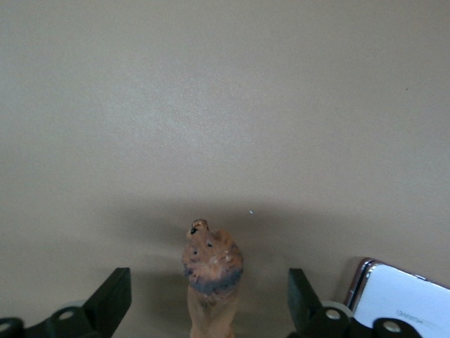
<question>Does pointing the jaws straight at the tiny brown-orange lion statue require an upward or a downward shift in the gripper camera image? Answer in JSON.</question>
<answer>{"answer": "up"}</answer>
